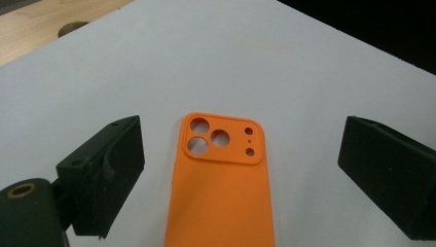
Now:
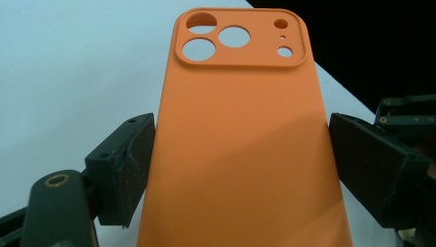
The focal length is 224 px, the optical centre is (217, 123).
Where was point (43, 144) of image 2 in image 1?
[114, 237]
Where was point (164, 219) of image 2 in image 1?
out of view
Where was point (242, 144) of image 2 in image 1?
out of view
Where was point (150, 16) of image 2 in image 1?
[182, 59]
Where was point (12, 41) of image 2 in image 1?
[69, 133]
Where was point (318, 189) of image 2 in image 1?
out of view
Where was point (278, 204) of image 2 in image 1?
out of view
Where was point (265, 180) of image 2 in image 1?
out of view
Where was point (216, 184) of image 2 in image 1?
out of view
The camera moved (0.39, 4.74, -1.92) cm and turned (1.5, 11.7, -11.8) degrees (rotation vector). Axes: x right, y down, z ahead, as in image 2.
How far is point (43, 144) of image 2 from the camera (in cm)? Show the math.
In image 1: (114, 237)
Lens distortion: small
With the camera's turn undone = (114, 237) rotated by (-1.5, -11.7, 11.8) degrees = (23, 229)
Shift in y = 229 - 144 = 85 px
Pixels from centre = 229 - 123 = 106 px
Depth = (focal length * move down - pixels from centre * move ahead) / shift = (224 * 4.74 - 106 * (-1.92)) / 85 = (1061.76 - (-203.52)) / 85 = 1265.28 / 85 = 14.9 cm
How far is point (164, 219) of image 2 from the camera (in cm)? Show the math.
In image 1: out of view, so can't triangulate
Depth ≈ 7.5 cm
